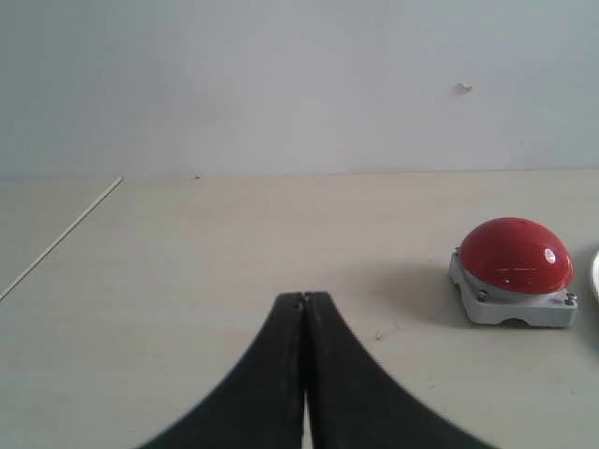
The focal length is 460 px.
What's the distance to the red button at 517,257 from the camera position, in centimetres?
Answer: Maybe 38.5 cm.
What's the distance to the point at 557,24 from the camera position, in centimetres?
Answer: Maybe 57.3 cm.
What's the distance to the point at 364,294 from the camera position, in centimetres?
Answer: Maybe 45.1 cm.
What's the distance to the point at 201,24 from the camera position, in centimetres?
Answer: Maybe 60.4 cm.
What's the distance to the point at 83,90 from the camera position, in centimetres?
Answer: Maybe 66.4 cm.
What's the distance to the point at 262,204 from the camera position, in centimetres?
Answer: Maybe 63.1 cm.
